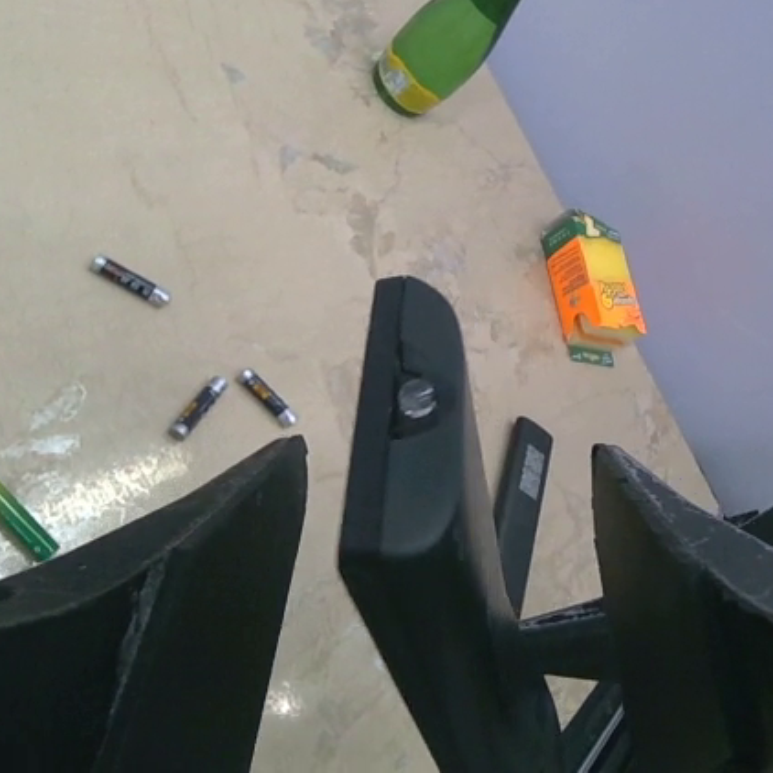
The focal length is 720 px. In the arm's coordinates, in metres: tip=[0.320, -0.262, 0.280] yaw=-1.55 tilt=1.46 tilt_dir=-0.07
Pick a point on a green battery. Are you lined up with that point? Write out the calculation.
Green battery: pixel (11, 517)
Spot straight below the gripper: (71, 644)
Offset right in the image: about -0.041 m
Offset up in the image: about 0.045 m
Image right, in the arm's axes = (cos(yaw), sin(yaw)) = (cos(-1.55), sin(-1.55)) = (0.021, -1.000)
Image up, in the arm's axes = (-sin(yaw), cos(yaw)) = (1.000, 0.021)
Move = offset right * image right + offset up * image up = -0.041 * (0.021, -1.000) + 0.045 * (1.000, 0.021) = (0.044, 0.042) m
Target = tip + move = (0.320, -0.262) + (0.044, 0.042) = (0.364, -0.220) m
Distance to move = sqrt(0.044^2 + 0.042^2) = 0.061 m
Lined up (within 0.02 m)? 0.061 >= 0.02, so no
